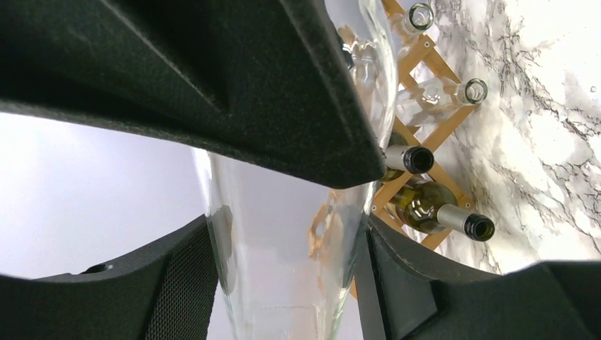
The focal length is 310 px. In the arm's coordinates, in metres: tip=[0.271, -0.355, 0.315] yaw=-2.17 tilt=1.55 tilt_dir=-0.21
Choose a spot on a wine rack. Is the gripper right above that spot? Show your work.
Wine rack: at (422, 53)
Where the gripper would land: right of the image
Gap right in the image ≈ -0.188 m
Gap up in the image ≈ 0.256 m
Image right, in the arm's axes = (cos(yaw), sin(yaw)) = (cos(-2.17), sin(-2.17)) = (-0.564, -0.826)
Image up, in the arm's axes = (-sin(yaw), cos(yaw)) = (0.826, -0.564)
Move = gap right × image right + gap up × image up = -0.188 × (-0.564, -0.826) + 0.256 × (0.826, -0.564) = (0.317, 0.011) m
Target = tip + move = (0.271, -0.355) + (0.317, 0.011) = (0.588, -0.344) m
Length of the move = √(0.317² + 0.011²) = 0.317 m
Lined up (within 0.02 m)? 0.317 ≥ 0.02, so no
